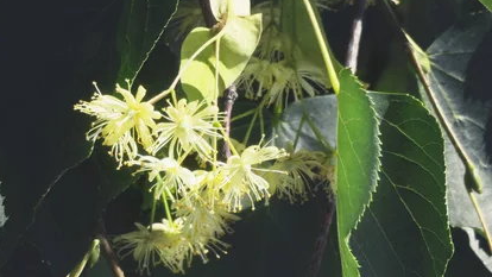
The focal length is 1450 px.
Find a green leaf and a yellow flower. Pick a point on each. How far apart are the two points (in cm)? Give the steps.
Green leaf: pixel (401, 234), depth ~ 30.3 cm
Yellow flower: pixel (282, 80), depth ~ 33.1 cm
Difference in the image plane ~ 4.0 cm
Depth difference = 33.1 - 30.3 = 2.8 cm
Distance = sqrt(difference in the image plane**2 + depth difference**2) = sqrt(4.0**2 + 2.8**2) = 4.9 cm
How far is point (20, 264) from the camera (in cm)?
41.3
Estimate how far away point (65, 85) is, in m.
0.31
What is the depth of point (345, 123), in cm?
28.8
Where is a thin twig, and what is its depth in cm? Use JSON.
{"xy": [203, 6], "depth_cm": 31.0}
